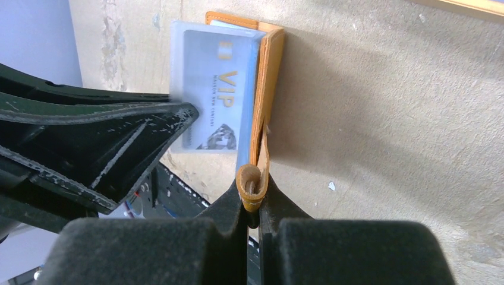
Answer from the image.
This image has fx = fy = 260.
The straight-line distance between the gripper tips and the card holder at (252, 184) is 35 mm.
